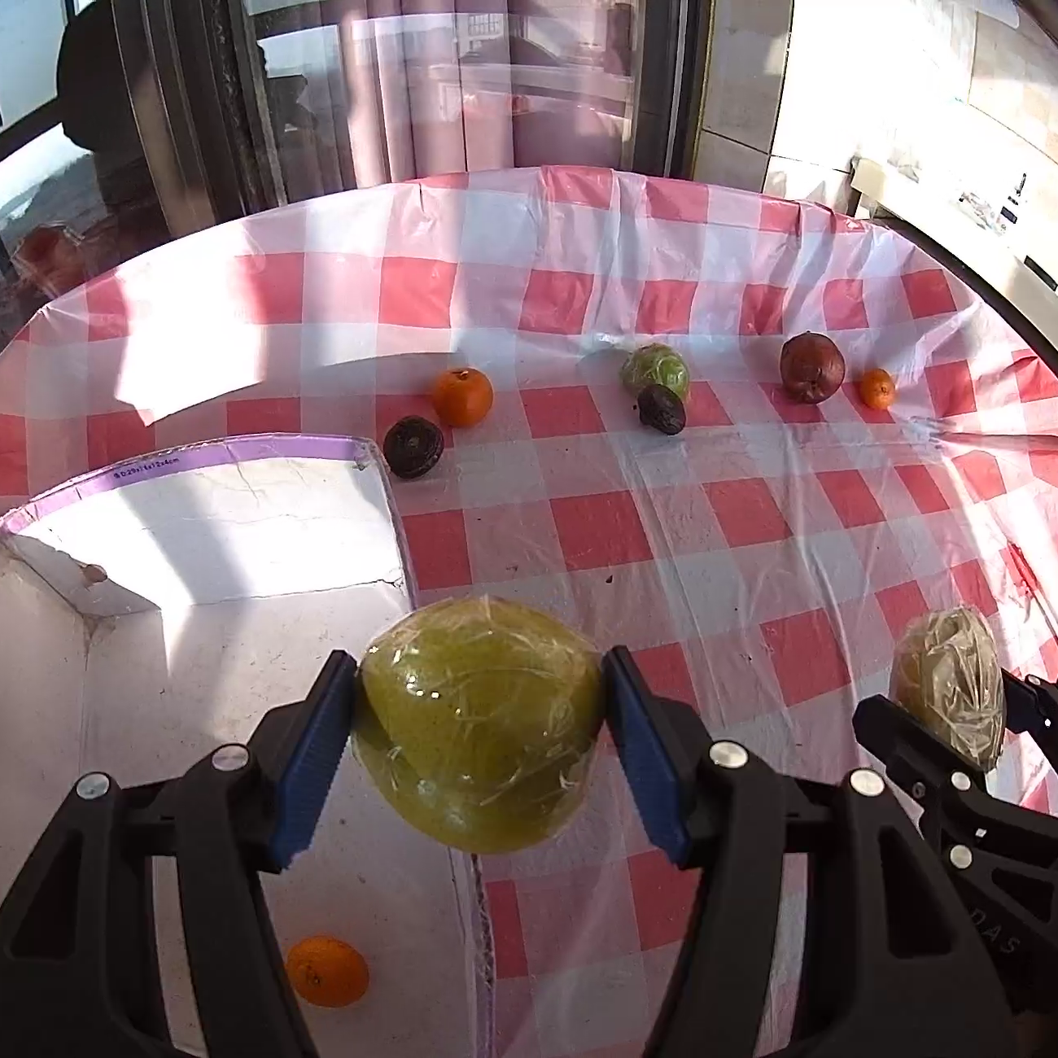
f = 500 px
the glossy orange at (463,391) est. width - 4 cm.
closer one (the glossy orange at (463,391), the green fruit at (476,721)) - The green fruit.
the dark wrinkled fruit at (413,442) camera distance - 33 cm.
